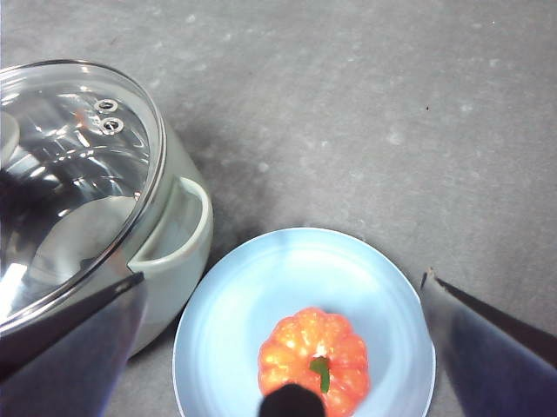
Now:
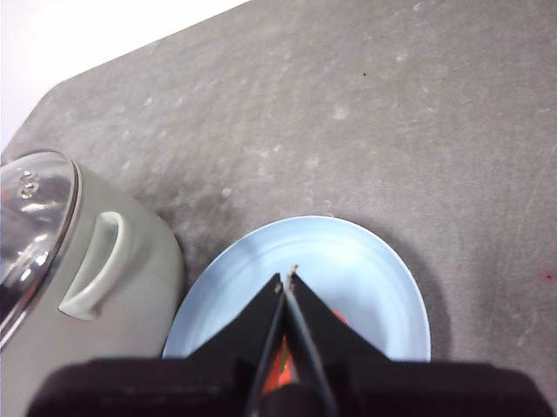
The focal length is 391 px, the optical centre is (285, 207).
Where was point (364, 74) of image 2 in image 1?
[427, 107]
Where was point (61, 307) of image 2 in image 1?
[130, 264]
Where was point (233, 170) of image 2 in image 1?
[274, 146]
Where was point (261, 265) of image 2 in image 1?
[286, 258]
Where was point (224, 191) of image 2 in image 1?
[261, 165]
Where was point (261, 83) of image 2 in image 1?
[322, 64]
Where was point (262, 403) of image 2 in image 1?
on the gripper
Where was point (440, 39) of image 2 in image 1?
[505, 109]
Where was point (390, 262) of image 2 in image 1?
[411, 307]
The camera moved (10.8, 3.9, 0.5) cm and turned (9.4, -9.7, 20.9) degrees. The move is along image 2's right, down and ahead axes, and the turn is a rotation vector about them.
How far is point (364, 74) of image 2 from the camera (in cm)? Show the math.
In image 1: (427, 107)
Lens distortion: small
With the camera's turn undone = (427, 107) rotated by (-9.4, 9.7, -20.9) degrees = (462, 110)
Parallax in x = 462 − 364 = 98 px
Pixels from centre = 462 − 285 = 177 px
Depth = (focal length × move right − pixels from centre × move ahead) / parallax = (391 × 10.8 − 177 × 0.5) / 98 = (4222.8 − 88.5) / 98 = 4134.3 / 98 = 42.2 cm
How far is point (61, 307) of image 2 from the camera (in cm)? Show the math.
In image 1: (130, 264)
Lens distortion: small
With the camera's turn undone = (130, 264) rotated by (-9.4, 9.7, -20.9) degrees = (237, 367)
Parallax in x = 237 − 61 = 176 px
Pixels from centre = 237 − 285 = -48 px
Depth = (focal length × move right − pixels from centre × move ahead) / parallax = (391 × 10.8 − (-48) × 0.5) / 176 = (4222.8 − (-24)) / 176 = 4246.8 / 176 = 24.1 cm
